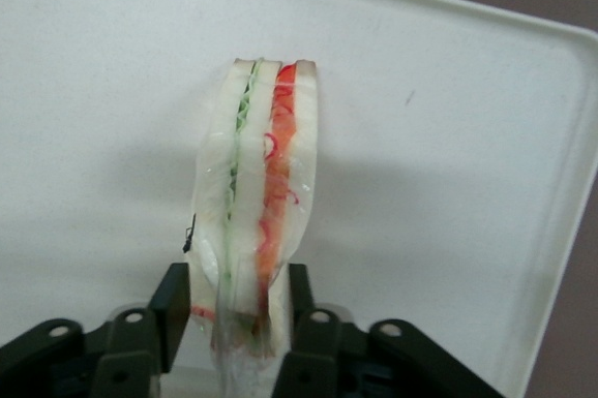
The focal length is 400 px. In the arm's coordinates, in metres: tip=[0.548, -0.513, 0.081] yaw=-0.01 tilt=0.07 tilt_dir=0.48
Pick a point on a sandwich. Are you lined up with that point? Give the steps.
Sandwich: at (255, 202)
Spot straight below the gripper: (240, 283)
Error right in the picture ≈ 0.007 m
Error up in the picture ≈ 0.032 m
Picture right, in the arm's axes = (cos(yaw), sin(yaw)) = (cos(-0.01), sin(-0.01)) = (1.000, -0.010)
Picture up, in the arm's axes = (-sin(yaw), cos(yaw)) = (0.010, 1.000)
Move = error right × picture right + error up × picture up = 0.007 × (1.000, -0.010) + 0.032 × (0.010, 1.000) = (0.007, 0.032) m
New position = tip + move = (0.548, -0.513) + (0.007, 0.032) = (0.555, -0.481) m
Length of the move = √(0.007² + 0.032²) = 0.033 m
Lined up (within 0.02 m)? 0.033 ≥ 0.02, so no
